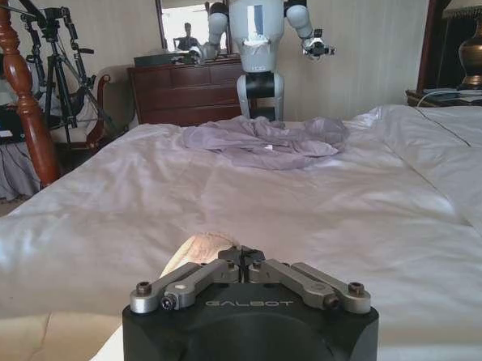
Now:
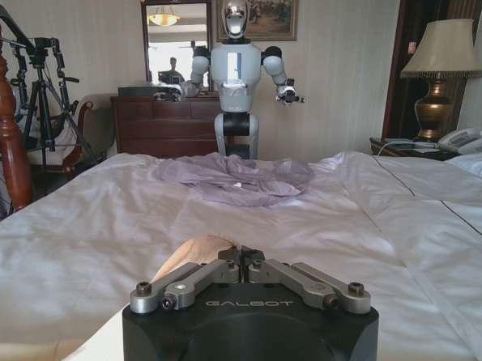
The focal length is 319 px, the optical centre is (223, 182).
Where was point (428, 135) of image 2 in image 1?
[475, 82]
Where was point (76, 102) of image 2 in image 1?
[94, 76]
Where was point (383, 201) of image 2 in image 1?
[435, 155]
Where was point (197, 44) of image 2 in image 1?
[211, 4]
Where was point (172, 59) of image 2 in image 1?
[187, 25]
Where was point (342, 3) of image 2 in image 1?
out of view
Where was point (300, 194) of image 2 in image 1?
[337, 153]
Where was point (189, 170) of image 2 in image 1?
[215, 135]
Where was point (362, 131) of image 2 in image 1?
[394, 84]
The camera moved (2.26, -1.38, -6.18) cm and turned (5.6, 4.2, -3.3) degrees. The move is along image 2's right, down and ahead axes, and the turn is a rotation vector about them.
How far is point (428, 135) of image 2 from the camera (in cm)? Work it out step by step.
Same point in image 1: (475, 82)
Lens distortion: small
Without the rotation = (475, 82) rotated by (-5.6, -4.2, 3.3) degrees = (438, 132)
Parallax in x = 438 - 428 = 10 px
Pixels from centre = 438 - 223 = 215 px
Depth = (focal length · move right - pixels from centre · move ahead) / parallax = (319 · 2.26 - 215 · (-6.18)) / 10 = (720.94 - (-1328.7)) / 10 = 2049.64 / 10 = 205.0 cm
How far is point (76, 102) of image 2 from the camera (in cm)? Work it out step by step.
Same point in image 1: (94, 76)
Lens distortion: small
Without the rotation = (94, 76) rotated by (-5.6, -4.2, 3.3) degrees = (76, 99)
Parallax in y = 99 - 102 = -3 px, too small to triangulate
Depth by eye ≈ 284.0 cm
